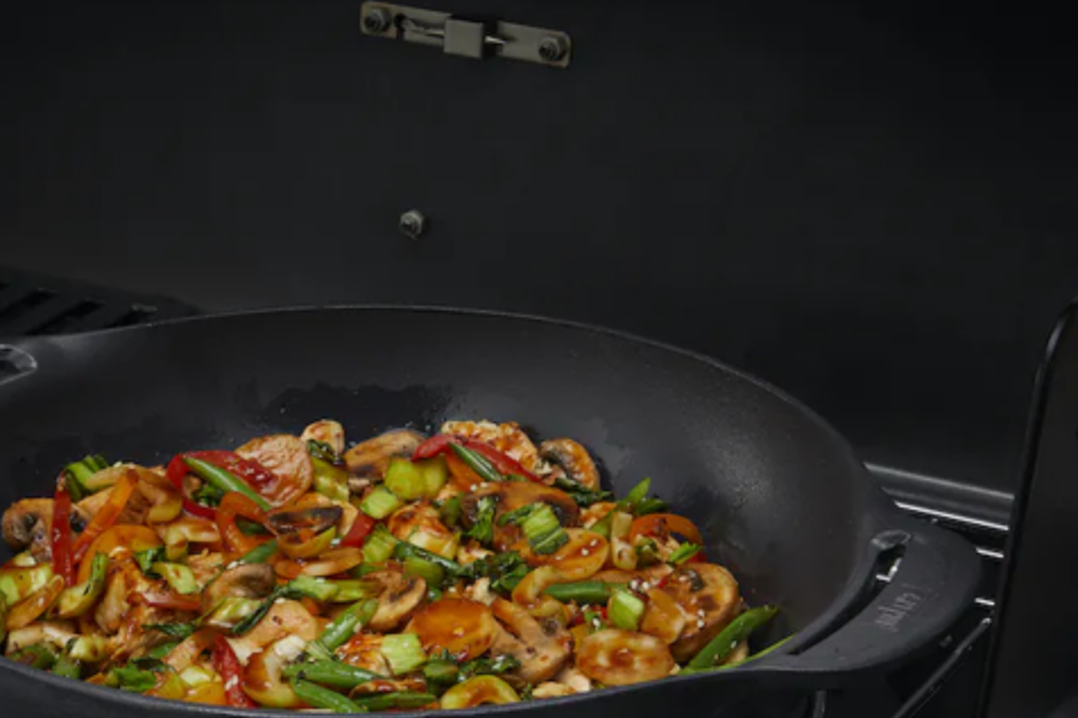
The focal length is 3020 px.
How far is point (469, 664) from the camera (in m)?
1.044
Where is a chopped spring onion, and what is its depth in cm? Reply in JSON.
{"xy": [730, 639], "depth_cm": 106.1}
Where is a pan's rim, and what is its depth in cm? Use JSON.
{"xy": [512, 710], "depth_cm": 90.1}
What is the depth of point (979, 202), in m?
1.147
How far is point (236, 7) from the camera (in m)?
1.269
